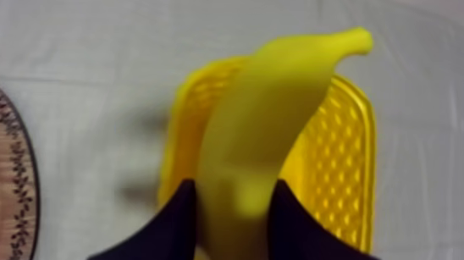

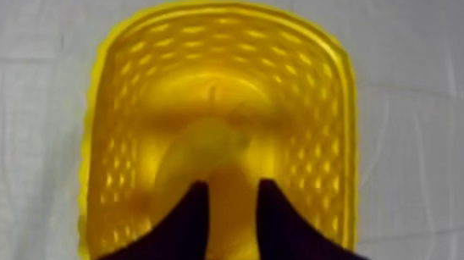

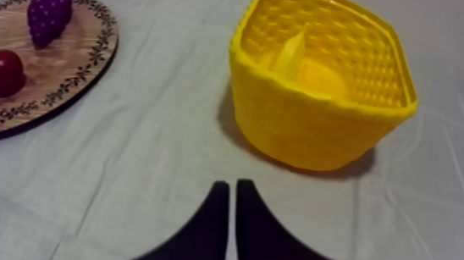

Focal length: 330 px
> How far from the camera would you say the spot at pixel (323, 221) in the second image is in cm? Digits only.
24.2
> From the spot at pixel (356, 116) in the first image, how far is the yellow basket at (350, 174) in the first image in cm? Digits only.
5.6
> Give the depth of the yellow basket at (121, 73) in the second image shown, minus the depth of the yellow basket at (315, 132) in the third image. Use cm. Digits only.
-5.0
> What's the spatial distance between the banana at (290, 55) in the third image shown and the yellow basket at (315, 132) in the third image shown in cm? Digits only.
16.4
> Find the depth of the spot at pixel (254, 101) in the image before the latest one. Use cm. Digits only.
31.2
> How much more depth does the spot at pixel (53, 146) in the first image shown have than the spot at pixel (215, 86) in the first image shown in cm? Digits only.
5.3
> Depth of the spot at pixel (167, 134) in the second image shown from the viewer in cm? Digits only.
29.8
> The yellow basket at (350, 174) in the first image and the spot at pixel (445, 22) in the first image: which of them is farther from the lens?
spot at pixel (445, 22) in the first image
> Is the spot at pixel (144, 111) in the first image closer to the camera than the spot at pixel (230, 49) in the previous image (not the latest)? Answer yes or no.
No
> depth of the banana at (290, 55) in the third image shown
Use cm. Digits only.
40.3
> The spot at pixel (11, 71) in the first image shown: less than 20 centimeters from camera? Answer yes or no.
No
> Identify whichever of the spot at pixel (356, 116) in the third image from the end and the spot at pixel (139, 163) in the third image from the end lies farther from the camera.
spot at pixel (139, 163) in the third image from the end
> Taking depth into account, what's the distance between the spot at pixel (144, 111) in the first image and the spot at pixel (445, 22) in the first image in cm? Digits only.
48.9
